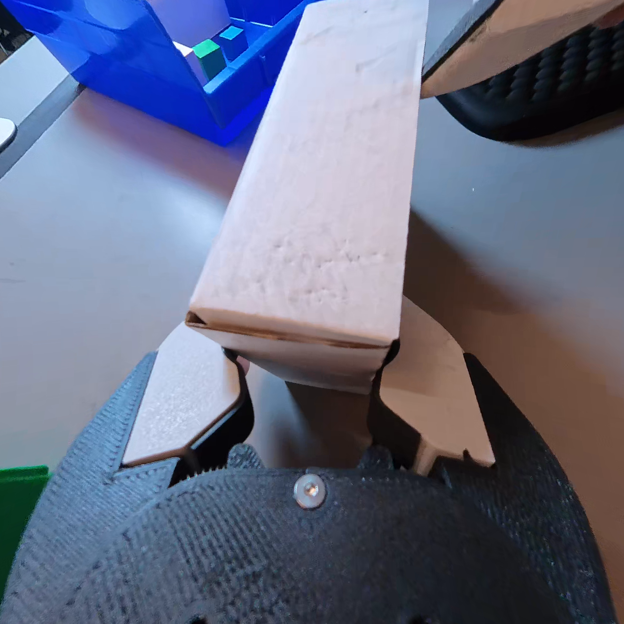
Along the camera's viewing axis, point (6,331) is 7.9 inches out.
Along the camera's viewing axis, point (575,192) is 7.3 inches out.
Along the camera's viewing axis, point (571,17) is 2.7 inches out.
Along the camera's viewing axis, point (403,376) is 3.1 inches out.
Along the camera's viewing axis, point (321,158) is 3.0 inches out.
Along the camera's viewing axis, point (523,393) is 5.7 inches out.
